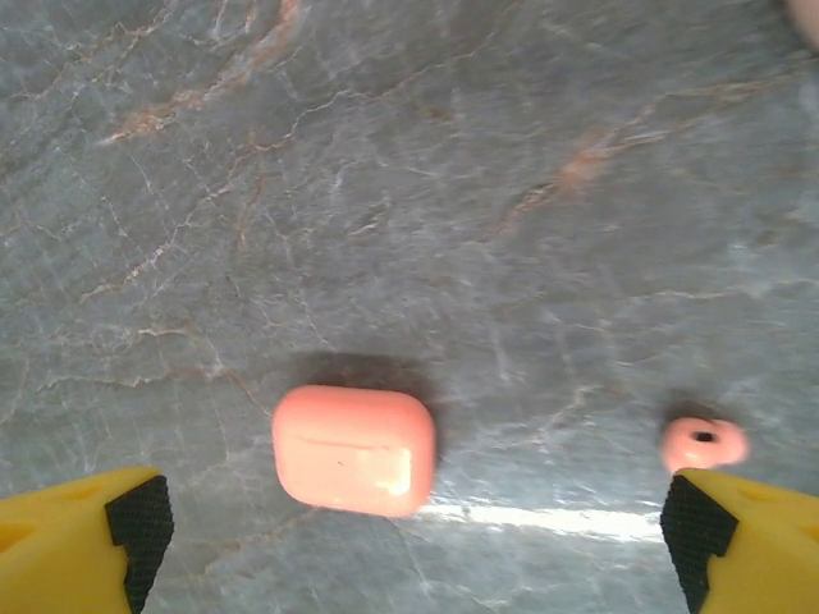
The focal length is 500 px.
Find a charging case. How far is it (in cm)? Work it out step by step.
Pixel: (355, 449)
Opposite edges: (272, 443), (435, 458)
Apparent span = √((435 - 272)² + (458 - 443)²) = 164 px
Real span ≈ 5.9 cm
Depth = focal length · real span / apparent span = 500 · 5.9 / 164 = 18.0 cm
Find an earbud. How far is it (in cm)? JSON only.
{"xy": [704, 441], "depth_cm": 14.8}
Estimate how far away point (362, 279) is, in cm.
18.0
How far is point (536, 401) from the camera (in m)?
0.171
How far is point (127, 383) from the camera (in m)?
0.219
